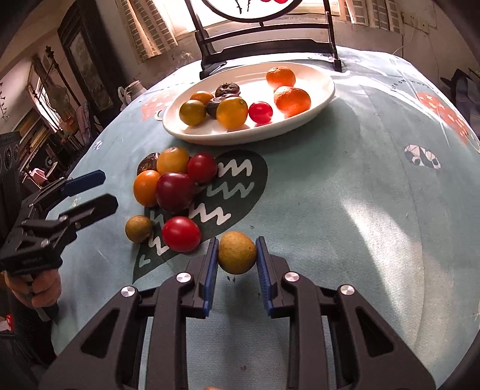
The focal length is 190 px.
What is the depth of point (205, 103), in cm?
24.4
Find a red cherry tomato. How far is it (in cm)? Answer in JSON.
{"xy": [180, 233], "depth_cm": 13.1}
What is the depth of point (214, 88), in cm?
31.2
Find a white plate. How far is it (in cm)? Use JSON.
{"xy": [319, 84], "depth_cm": 22.0}
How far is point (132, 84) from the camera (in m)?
0.790
